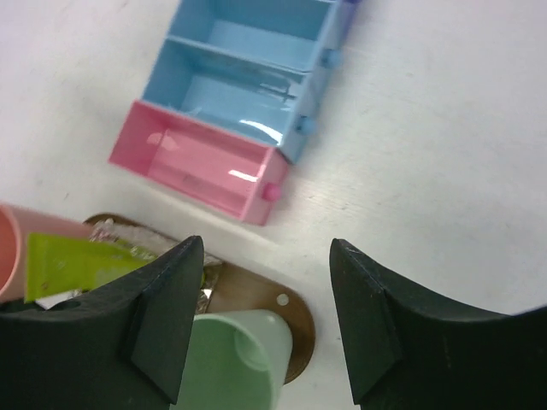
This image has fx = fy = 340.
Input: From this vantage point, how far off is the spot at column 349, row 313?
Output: It's about 0.114 meters away.
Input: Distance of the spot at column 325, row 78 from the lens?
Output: 0.361 meters.
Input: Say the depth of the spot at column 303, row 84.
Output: Approximately 0.302 meters.
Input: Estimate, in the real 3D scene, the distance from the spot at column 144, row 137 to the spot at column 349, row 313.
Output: They're about 0.339 meters apart.
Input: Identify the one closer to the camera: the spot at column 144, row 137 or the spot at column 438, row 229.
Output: The spot at column 438, row 229, by the look of it.
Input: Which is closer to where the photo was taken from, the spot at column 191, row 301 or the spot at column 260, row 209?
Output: Closer: the spot at column 191, row 301
